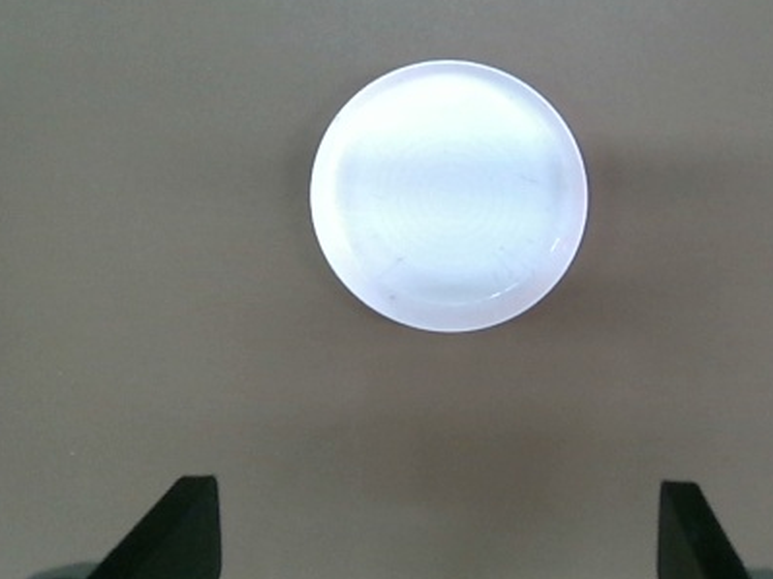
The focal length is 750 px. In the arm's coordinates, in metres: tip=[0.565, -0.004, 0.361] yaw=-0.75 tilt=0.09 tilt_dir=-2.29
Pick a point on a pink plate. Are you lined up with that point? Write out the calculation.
Pink plate: at (448, 194)
Where the gripper would land: (472, 204)
Gap right in the picture ≈ -0.015 m
Gap up in the picture ≈ 0.008 m
Picture right, in the arm's axes = (cos(yaw), sin(yaw)) = (cos(-0.75), sin(-0.75)) = (0.732, -0.682)
Picture up, in the arm's axes = (-sin(yaw), cos(yaw)) = (0.682, 0.732)
Move = gap right × picture right + gap up × picture up = -0.015 × (0.732, -0.682) + 0.008 × (0.682, 0.732) = (-0.006, 0.016) m
Goal = tip + move = (0.565, -0.004) + (-0.006, 0.016) = (0.559, 0.012) m
Distance to move = √((-0.006)² + 0.016²) = 0.017 m
Lined up (within 0.02 m)? 0.017 < 0.02, so yes
